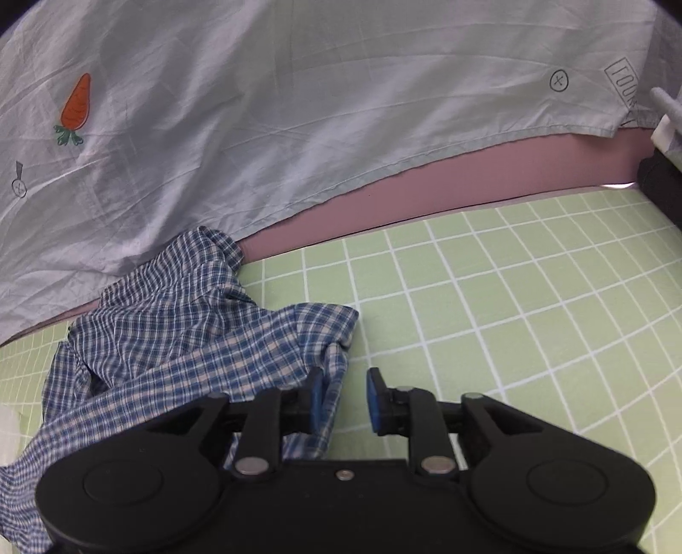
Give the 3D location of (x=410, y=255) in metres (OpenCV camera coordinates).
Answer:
(0.050, -0.031, 0.254)

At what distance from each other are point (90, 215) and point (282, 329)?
24.0cm

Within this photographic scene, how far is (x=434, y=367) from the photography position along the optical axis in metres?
0.189

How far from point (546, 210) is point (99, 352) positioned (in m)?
0.437

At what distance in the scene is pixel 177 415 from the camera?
74 mm

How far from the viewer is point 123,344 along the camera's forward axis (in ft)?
0.677

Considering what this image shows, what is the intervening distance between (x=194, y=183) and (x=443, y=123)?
22.4 centimetres

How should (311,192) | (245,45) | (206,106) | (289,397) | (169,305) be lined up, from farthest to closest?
(311,192) > (169,305) > (206,106) > (245,45) > (289,397)

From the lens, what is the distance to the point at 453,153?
0.858 feet

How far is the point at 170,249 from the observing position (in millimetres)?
259

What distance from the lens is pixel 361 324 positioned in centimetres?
22.2

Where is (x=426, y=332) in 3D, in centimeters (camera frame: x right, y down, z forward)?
(5.1, 2.5, 20.7)

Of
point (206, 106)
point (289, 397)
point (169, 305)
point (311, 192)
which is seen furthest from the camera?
point (311, 192)

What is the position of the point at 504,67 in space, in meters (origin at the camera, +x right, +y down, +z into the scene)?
(0.141, -0.206, 0.208)

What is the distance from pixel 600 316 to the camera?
0.182 metres

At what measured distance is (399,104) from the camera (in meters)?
0.231

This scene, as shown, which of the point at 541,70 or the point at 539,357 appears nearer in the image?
the point at 539,357

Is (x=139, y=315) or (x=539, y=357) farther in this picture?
(x=139, y=315)

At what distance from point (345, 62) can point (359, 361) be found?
0.223m

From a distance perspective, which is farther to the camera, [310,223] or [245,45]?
[310,223]

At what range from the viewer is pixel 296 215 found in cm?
27.7

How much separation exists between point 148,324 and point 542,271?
32.0cm

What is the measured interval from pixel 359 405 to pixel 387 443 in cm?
2.9
